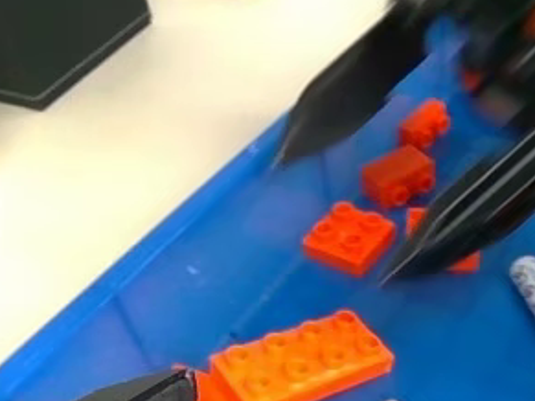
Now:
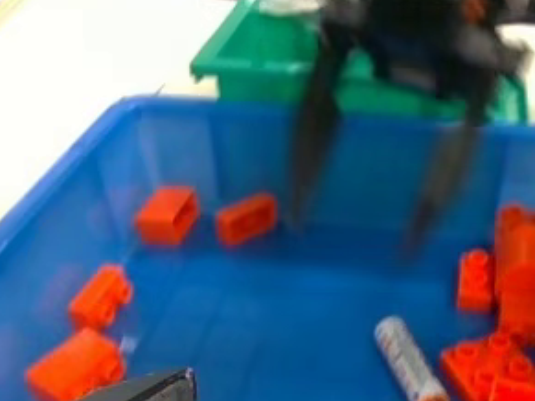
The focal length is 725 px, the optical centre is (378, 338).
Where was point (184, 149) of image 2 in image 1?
hidden
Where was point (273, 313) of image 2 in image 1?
out of view
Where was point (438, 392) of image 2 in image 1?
out of view
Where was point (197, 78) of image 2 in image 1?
out of view
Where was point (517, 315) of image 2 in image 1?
out of view
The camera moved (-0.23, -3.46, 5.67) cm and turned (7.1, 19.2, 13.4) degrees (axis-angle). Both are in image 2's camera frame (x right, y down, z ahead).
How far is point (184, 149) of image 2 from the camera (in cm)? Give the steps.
Match in image 1: hidden, so can't triangulate
Depth ≈ 35.2 cm
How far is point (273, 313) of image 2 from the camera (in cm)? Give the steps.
Match in image 1: out of view, so can't triangulate
Depth ≈ 31.4 cm
